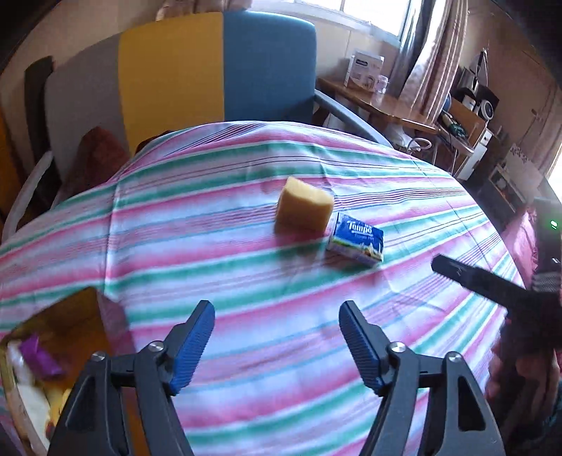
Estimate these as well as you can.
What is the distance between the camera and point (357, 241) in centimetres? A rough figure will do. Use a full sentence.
The depth of point (357, 241) is 26 centimetres.
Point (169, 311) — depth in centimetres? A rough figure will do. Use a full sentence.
The camera's distance to point (169, 311) comes out to 20 centimetres.
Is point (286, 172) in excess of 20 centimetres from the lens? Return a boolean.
true
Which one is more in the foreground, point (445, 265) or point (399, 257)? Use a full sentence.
For point (445, 265) versus point (399, 257), closer to the camera is point (445, 265).
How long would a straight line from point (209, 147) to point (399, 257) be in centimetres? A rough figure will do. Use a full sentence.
As the crow flies, point (209, 147) to point (399, 257) is 34 centimetres.
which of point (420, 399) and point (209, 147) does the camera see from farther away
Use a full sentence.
In terms of distance to the camera, between point (420, 399) and point (209, 147) the larger belongs to point (209, 147).
